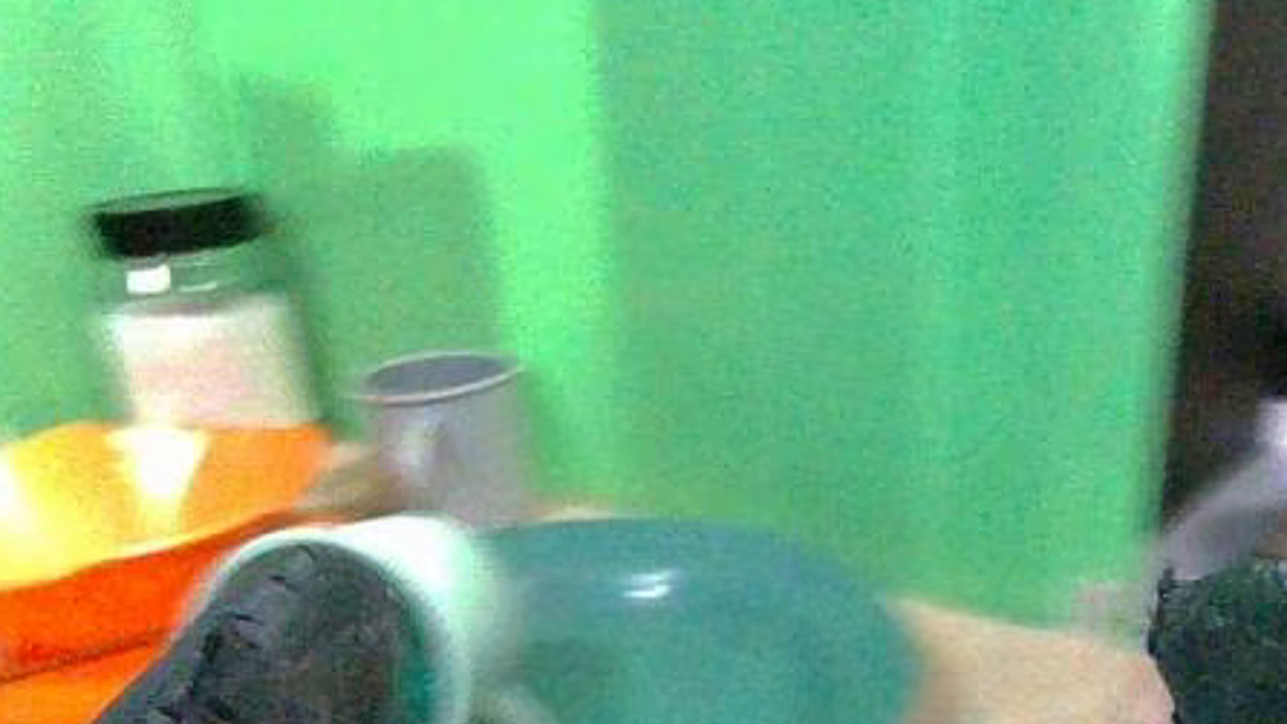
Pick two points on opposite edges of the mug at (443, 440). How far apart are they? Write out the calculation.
Real size: about 6.8 cm
Edge pixels: (375, 447), (524, 433)
Apparent size = sqrt((524 - 375)^2 + (447 - 433)^2) = 150 px
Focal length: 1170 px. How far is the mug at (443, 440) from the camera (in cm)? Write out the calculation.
Depth = focal length * real size / apparent size = 1170 * 6.8 / 150 = 53.0 cm
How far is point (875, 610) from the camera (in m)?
0.39
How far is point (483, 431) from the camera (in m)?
0.53
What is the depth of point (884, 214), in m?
0.41
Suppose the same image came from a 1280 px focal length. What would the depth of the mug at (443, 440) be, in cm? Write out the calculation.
Depth = focal length * real size / apparent size = 1280 * 6.8 / 150 = 58.0 cm
